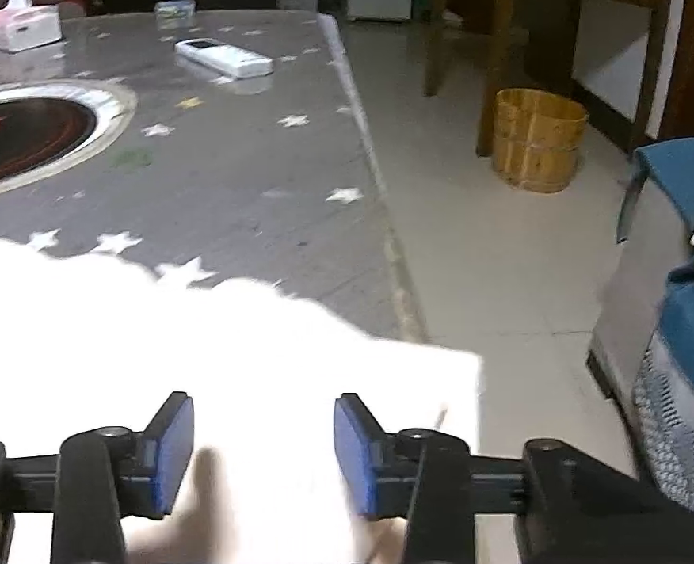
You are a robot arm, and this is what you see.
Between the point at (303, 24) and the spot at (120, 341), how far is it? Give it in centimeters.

About 76.5 cm.

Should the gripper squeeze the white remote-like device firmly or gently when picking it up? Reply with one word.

Gently

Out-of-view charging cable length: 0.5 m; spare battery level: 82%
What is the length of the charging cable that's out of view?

It is 0.5 m

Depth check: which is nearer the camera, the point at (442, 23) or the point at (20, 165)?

That would be the point at (20, 165).

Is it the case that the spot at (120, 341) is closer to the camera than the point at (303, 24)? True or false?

true

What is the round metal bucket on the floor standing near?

The bucket on the floor looks wooden rather than metal, and it stands near a wooden furniture leg.

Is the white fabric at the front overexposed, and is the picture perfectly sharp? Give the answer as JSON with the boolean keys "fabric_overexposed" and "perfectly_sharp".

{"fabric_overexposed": true, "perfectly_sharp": false}

